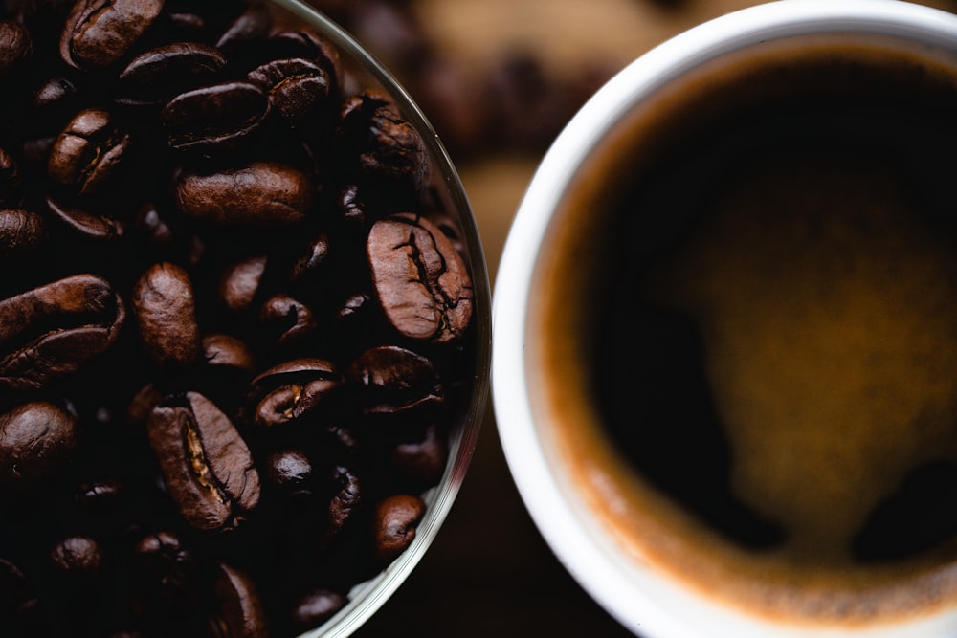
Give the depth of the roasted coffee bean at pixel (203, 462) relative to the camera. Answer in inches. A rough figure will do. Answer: 3 inches
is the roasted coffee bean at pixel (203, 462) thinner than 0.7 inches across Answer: Yes
